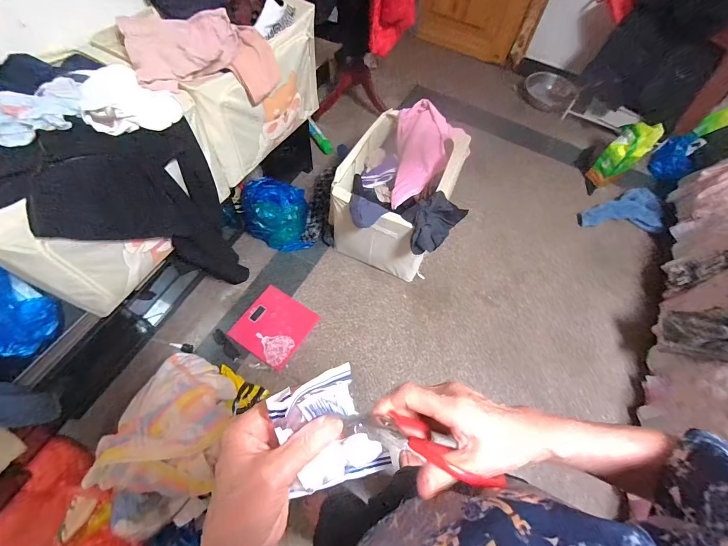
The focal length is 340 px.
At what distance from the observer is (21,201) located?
736 millimetres

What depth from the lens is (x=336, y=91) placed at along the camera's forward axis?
6.475 ft

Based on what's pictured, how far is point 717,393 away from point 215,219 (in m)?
1.779

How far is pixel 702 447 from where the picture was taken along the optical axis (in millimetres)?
290

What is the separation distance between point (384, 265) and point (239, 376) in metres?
0.761

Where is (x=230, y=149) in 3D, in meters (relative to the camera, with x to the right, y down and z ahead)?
(-0.465, -0.429, 1.177)

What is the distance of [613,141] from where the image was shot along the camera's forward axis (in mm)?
1917

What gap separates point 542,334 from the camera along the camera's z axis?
4.936 feet

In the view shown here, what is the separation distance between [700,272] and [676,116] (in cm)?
120.1

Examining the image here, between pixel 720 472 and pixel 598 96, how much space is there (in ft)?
8.623

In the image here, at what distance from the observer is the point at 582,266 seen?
5.463 feet

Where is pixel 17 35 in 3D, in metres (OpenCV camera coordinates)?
(-0.933, -0.639, 0.910)

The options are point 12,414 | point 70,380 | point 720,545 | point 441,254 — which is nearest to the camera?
point 720,545

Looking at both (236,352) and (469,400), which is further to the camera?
(236,352)

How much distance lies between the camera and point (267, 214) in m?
1.491

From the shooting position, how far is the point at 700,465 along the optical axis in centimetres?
27.9

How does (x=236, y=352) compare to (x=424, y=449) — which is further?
(x=236, y=352)

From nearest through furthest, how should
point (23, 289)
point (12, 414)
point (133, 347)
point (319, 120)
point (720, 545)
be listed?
1. point (720, 545)
2. point (12, 414)
3. point (23, 289)
4. point (133, 347)
5. point (319, 120)

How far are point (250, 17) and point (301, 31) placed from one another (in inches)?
7.27

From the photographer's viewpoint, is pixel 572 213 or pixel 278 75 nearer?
pixel 278 75

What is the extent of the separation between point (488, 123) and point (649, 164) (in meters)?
0.989

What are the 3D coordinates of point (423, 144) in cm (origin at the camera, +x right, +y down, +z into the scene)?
(27.8, -60.6, 158.8)

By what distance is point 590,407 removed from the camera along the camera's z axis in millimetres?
1359
